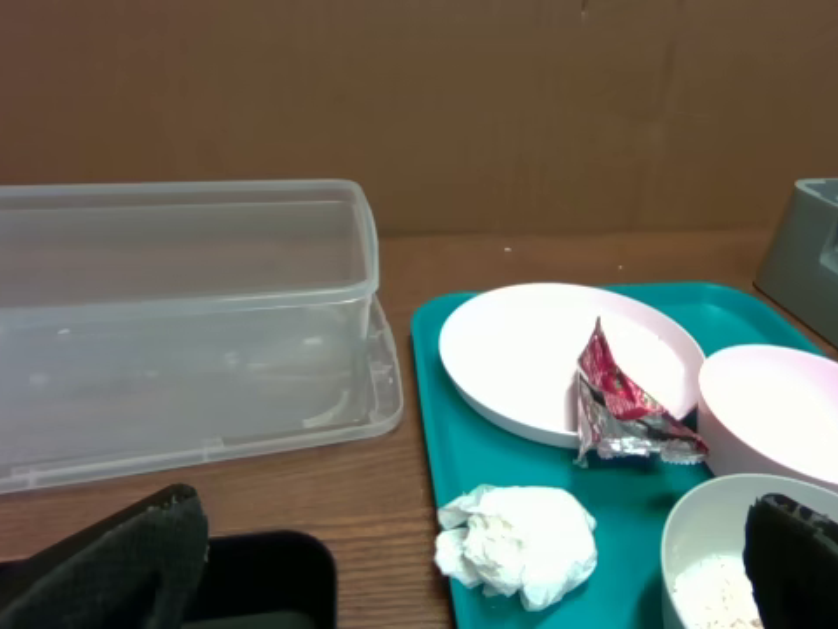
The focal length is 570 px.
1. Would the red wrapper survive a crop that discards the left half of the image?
yes
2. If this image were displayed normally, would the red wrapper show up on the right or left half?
right
